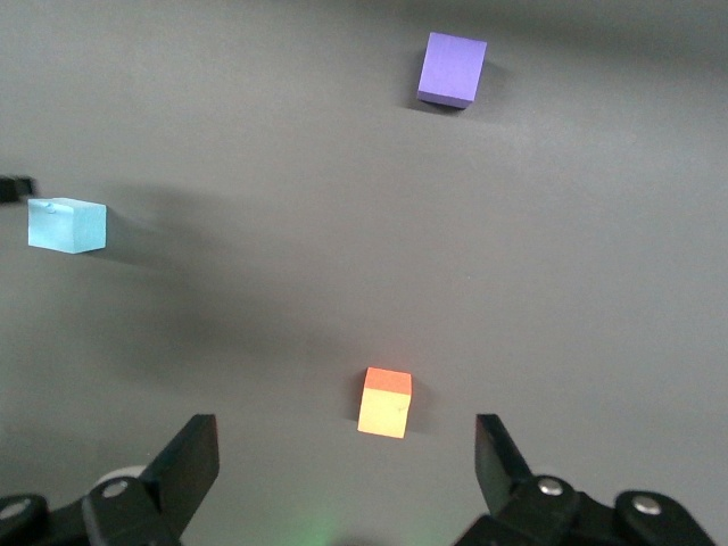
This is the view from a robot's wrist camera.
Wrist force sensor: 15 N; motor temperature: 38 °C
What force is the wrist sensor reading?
15 N

Range to the orange block seen at column 385, row 400? Answer in cm. A rough figure will do.
56cm

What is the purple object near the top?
A block

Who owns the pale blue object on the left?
The photo can't show who owns it.

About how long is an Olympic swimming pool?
50 metres

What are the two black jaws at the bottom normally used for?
Gripping and holding things

Estimate the camera's range to the blue block seen at column 66, row 224. Answer in cm. A rough figure will do.
55cm

So how far away from us is point column 650, row 247 in this picture? Answer in cm. A rough figure will do.
54cm

